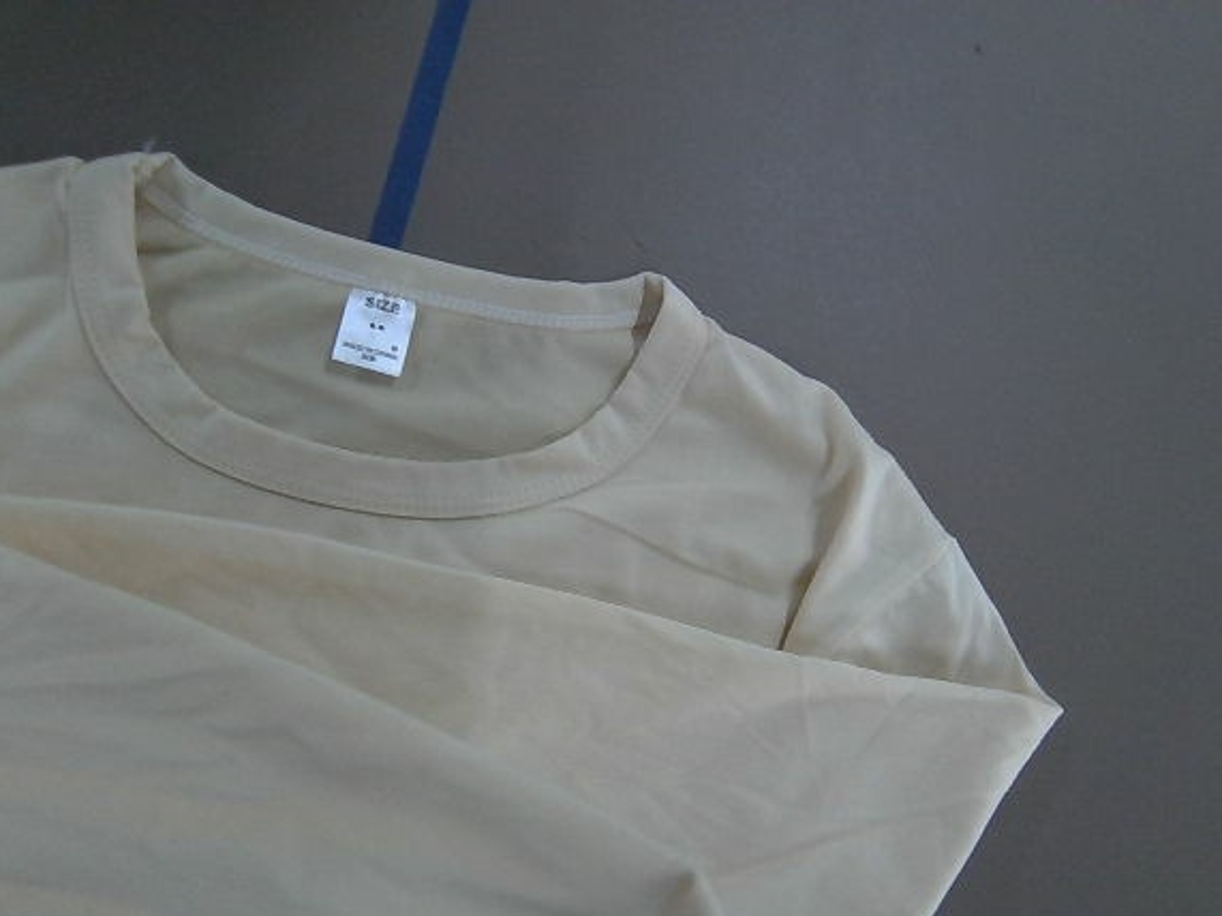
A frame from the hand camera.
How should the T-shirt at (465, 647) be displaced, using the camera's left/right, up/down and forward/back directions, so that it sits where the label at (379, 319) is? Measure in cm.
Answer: 2.8 to the left / 10.0 up / 0.8 forward
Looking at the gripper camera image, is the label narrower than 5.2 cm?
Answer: Yes.
